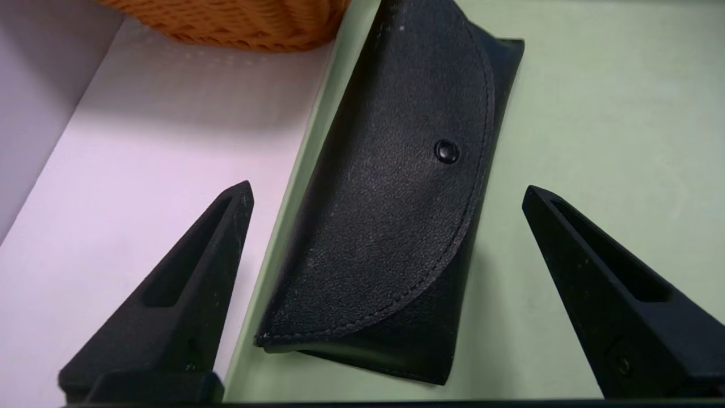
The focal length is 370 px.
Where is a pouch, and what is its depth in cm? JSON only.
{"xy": [396, 215], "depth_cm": 13.4}
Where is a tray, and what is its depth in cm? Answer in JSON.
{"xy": [595, 114], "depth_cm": 16.9}
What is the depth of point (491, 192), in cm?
16.5
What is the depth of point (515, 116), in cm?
17.6
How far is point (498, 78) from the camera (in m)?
0.163
